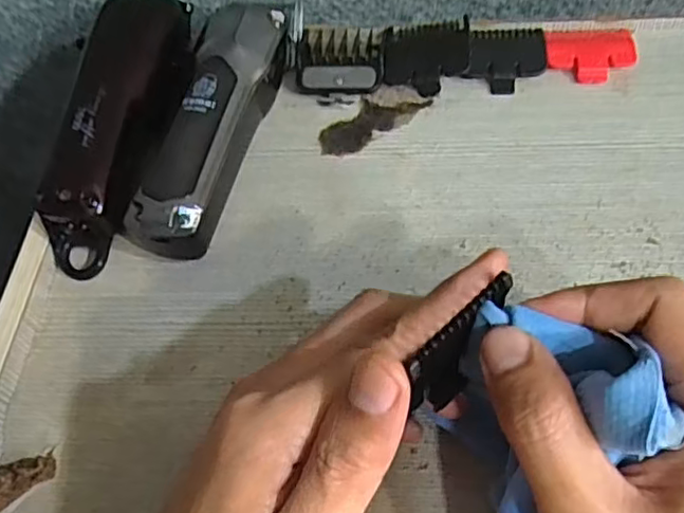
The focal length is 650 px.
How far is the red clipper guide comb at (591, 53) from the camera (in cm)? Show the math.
Edges: (546, 58), (637, 55)
Real size ≈ 5.1 cm
Apparent size = √((637 − 546)² + (58 − 55)²) = 91 px
Distance from the camera = focal length × real size / apparent size = 650 × 5.1 / 91 = 36.4 cm
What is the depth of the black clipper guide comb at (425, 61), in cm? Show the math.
Edges: (382, 56), (469, 56)
Real size ≈ 4.8 cm
Apparent size = 469 − 382 = 87 px
Distance from the camera = focal length × real size / apparent size = 650 × 4.8 / 87 = 35.9 cm
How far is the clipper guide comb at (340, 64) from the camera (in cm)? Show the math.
Edges: (296, 60), (382, 60)
Real size ≈ 4.9 cm
Apparent size = 382 − 296 = 86 px
Distance from the camera = focal length × real size / apparent size = 650 × 4.9 / 86 = 37.0 cm
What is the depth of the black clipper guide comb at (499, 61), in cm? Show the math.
Edges: (468, 64), (547, 64)
Real size ≈ 4.4 cm
Apparent size = 547 − 468 = 79 px
Distance from the camera = focal length × real size / apparent size = 650 × 4.4 / 79 = 36.2 cm
